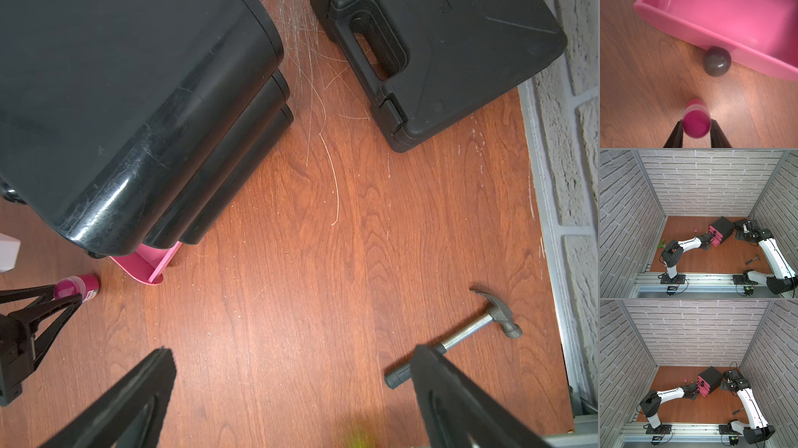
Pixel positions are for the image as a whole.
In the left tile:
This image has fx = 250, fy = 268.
What's the camera's distance to the flat black case near (445, 65), in inches? 10.2
The flat black case near (445, 65) sideways from the fingers: how far, in inches? right: 6.0
In the picture from the camera on the wrist, what's the up/down difference between the flat black case near (445, 65) and the gripper's direction line, in inches? up: 4.1
